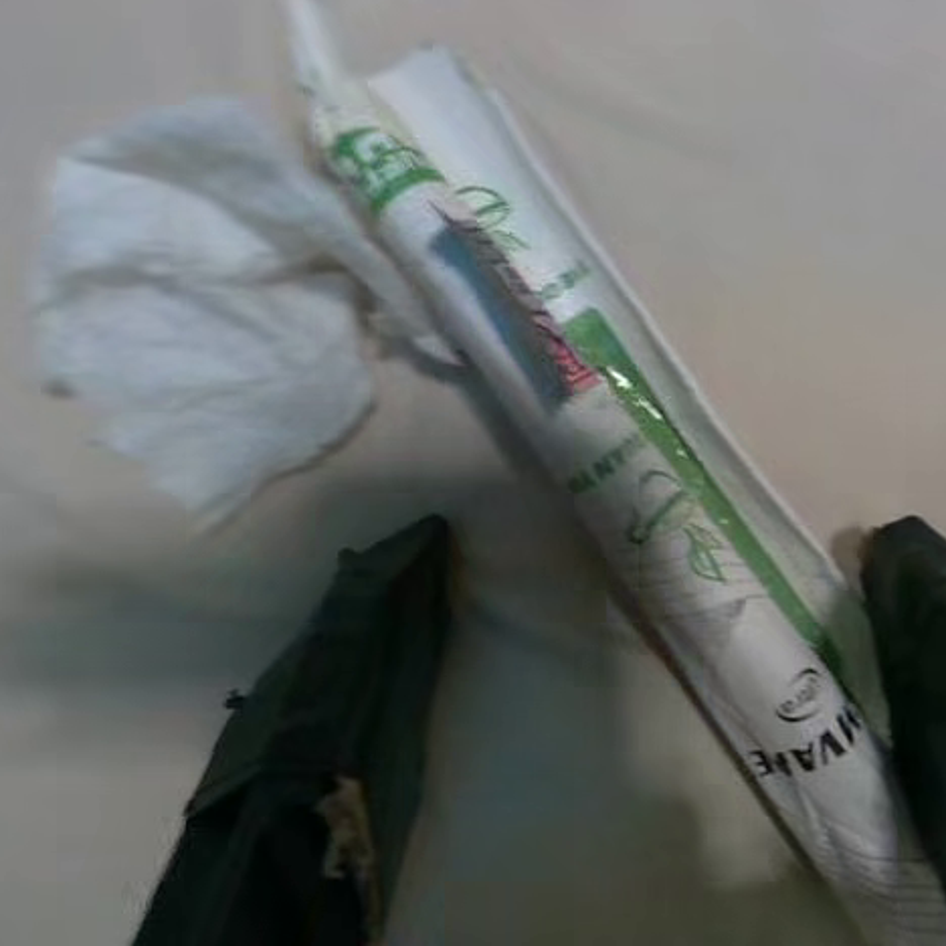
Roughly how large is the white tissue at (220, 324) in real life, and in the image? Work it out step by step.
Real size ≈ 4.4 cm
Edges: (74, 149), (322, 447)
Size in the image = √((322 − 74)² + (447 − 149)²) = 388 px
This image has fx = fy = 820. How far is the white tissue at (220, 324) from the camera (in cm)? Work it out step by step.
Distance = focal length × real size / size in the image = 820 × 4.4 / 388 = 9.3 cm
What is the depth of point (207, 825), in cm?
6.2
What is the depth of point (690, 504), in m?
0.093
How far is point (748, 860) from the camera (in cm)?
9.7
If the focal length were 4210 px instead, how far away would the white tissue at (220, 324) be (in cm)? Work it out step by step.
Distance = focal length × real size / size in the image = 4210 × 4.4 / 388 = 47.7 cm
